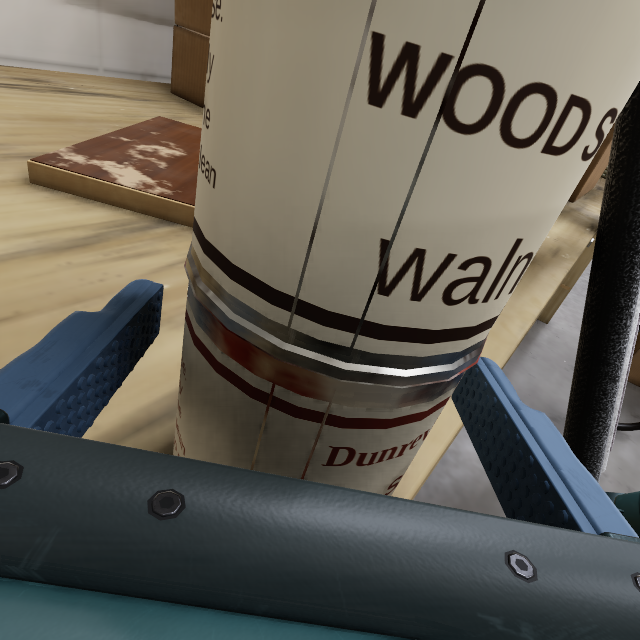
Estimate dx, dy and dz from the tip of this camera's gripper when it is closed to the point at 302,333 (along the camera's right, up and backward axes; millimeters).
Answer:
(-2, 6, 67)

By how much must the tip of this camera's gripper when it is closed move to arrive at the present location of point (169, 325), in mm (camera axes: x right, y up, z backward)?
(-89, 5, -98)

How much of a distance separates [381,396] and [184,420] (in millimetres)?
65

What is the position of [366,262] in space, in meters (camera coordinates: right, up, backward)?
(0.008, 0.010, -0.074)

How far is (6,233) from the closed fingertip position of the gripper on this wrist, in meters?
0.259

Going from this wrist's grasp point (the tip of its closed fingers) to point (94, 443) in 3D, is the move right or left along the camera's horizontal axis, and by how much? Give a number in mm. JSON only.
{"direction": "left", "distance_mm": 31}

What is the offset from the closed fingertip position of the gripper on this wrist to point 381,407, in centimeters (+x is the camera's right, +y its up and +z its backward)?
(1.5, -1.1, 5.6)

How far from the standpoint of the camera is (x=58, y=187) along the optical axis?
0.353 meters

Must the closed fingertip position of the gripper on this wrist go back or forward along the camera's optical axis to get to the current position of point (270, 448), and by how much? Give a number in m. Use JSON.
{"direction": "back", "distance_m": 0.048}

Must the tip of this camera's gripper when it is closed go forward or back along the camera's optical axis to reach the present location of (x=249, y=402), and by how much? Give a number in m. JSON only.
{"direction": "back", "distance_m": 0.053}

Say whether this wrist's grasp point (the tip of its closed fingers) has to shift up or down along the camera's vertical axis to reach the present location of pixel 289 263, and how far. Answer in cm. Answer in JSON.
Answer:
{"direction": "up", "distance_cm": 1.9}

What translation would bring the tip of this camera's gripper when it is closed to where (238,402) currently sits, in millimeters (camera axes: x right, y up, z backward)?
(-19, -11, 51)

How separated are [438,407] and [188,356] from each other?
6.9 centimetres

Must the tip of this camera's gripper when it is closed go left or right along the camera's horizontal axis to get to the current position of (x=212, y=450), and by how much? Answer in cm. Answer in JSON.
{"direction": "left", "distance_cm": 2.9}

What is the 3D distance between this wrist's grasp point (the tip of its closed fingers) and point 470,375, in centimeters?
5.6

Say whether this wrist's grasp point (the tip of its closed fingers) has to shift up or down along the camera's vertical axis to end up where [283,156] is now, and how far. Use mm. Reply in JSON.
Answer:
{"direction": "up", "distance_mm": 36}

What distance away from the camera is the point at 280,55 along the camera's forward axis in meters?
0.064

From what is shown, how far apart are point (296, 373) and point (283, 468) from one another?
32 millimetres

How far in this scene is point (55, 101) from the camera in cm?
56.2

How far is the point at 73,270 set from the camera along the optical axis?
0.888ft
